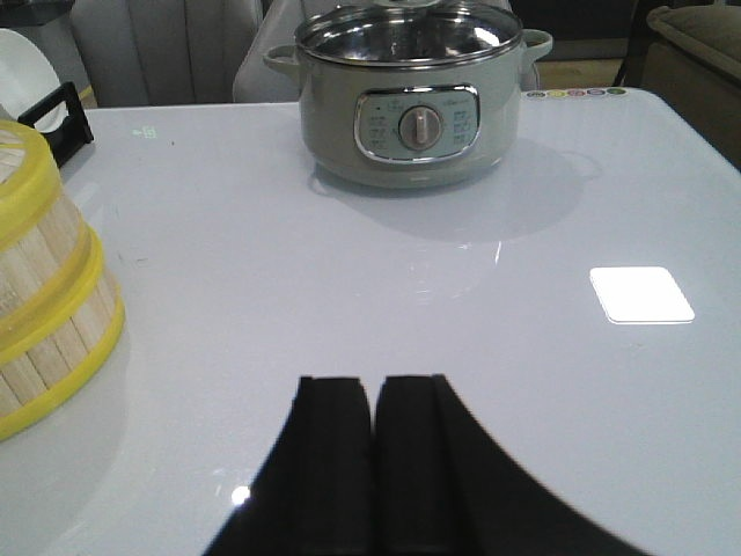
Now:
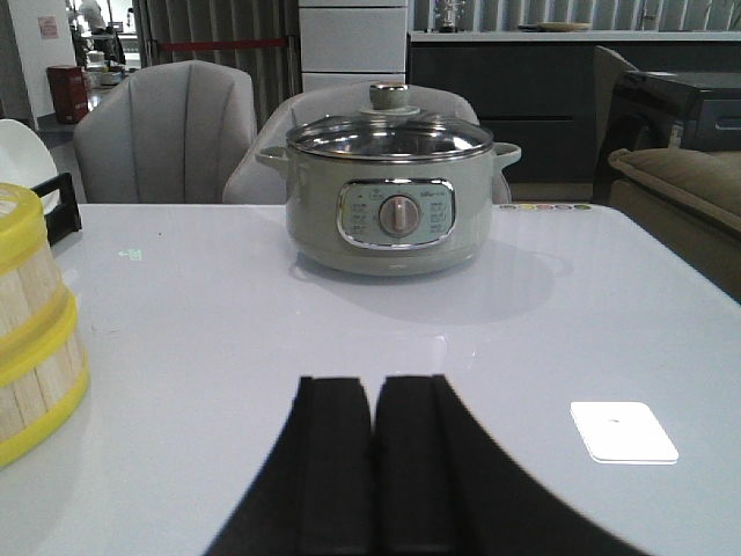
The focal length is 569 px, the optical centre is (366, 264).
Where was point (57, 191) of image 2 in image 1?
[62, 103]
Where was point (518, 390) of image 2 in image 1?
[542, 316]
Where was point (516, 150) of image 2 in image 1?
[548, 39]
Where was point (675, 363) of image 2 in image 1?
[704, 278]
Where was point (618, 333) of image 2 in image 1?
[647, 245]
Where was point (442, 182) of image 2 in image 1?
[466, 88]
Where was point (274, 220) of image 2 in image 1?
[289, 123]
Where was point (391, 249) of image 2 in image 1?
[413, 163]
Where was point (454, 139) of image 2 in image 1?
[479, 33]
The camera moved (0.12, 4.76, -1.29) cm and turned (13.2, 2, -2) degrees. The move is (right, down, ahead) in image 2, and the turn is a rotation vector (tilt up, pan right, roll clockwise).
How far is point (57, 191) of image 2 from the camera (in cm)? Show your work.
Match in image 1: (62, 103)
Lens distortion: small
With the camera's turn undone = (62, 103) rotated by (-13.2, -2, 2) degrees = (52, 226)
Shift in y = 226 - 191 = 35 px
Pixels from centre = 226 - 264 = -38 px
Depth = (focal length * move down - pixels from centre * move ahead) / shift = (569 * 4.76 - (-38) * (-1.29)) / 35 = (2708.44 - 49.02) / 35 = 2659.42 / 35 = 76.0 cm
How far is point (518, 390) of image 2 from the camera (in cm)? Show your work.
Match in image 1: (542, 316)
Lens distortion: small
With the camera's turn undone = (542, 316) rotated by (-13.2, -2, 2) degrees = (524, 458)
Shift in y = 458 - 390 = 68 px
Pixels from centre = 458 - 264 = 194 px
Depth = (focal length * move down - pixels from centre * move ahead) / shift = (569 * 4.76 - 194 * (-1.29)) / 68 = (2708.44 - (-250.26)) / 68 = 2958.7 / 68 = 43.5 cm
